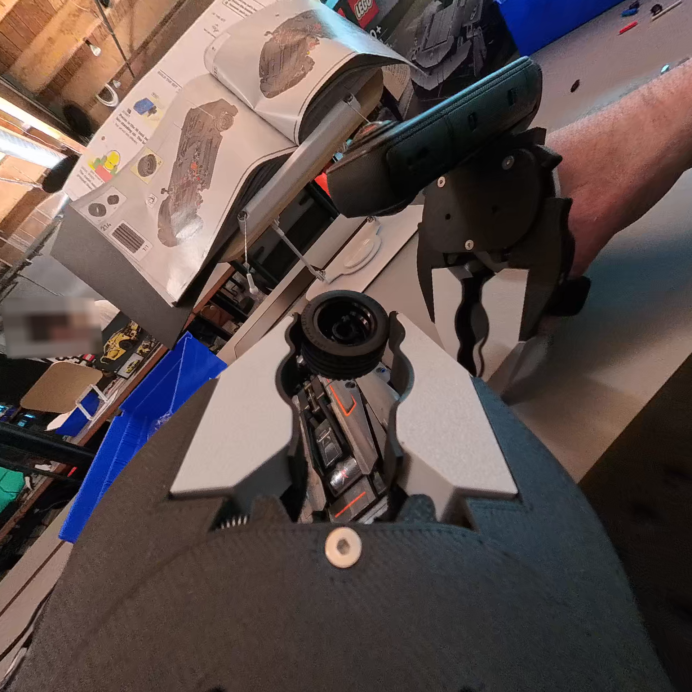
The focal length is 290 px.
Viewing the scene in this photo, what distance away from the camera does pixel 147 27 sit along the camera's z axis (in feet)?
15.56

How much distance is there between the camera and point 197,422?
0.252ft

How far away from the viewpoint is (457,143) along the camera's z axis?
11.9cm

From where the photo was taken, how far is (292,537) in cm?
5.0

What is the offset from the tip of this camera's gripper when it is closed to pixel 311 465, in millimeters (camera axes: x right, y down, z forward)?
(-21, 90, 30)

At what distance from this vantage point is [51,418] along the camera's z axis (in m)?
1.85

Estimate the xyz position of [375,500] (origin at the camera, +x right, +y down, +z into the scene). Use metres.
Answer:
(0.016, 0.083, 0.157)

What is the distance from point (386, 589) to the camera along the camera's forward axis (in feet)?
0.15

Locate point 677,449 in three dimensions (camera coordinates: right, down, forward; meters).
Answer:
(0.146, 0.046, 0.127)

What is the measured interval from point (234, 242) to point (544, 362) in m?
0.36

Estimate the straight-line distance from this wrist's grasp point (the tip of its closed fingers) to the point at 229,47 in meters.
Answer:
0.45

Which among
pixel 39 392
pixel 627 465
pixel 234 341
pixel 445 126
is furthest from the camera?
pixel 39 392

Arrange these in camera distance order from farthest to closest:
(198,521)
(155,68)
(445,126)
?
(155,68), (445,126), (198,521)

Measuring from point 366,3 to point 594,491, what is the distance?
2.233 feet

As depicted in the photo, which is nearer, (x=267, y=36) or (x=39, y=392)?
(x=267, y=36)

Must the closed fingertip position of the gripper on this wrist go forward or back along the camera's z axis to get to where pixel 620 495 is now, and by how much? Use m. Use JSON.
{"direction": "back", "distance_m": 0.020}

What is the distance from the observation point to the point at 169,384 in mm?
595

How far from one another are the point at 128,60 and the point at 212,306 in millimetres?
5548

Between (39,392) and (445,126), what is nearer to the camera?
(445,126)

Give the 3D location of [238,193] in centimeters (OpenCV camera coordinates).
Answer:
(-12.4, -17.5, 33.4)

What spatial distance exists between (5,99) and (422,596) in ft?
15.60

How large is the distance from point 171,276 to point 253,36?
31.3 cm

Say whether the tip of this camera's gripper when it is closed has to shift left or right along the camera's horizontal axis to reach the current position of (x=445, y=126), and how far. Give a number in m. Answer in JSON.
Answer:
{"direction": "right", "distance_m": 0.039}

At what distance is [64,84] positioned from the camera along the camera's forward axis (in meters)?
4.41

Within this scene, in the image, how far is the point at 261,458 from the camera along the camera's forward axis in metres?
0.07

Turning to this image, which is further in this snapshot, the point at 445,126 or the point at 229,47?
the point at 229,47

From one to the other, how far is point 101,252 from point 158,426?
1.109 feet
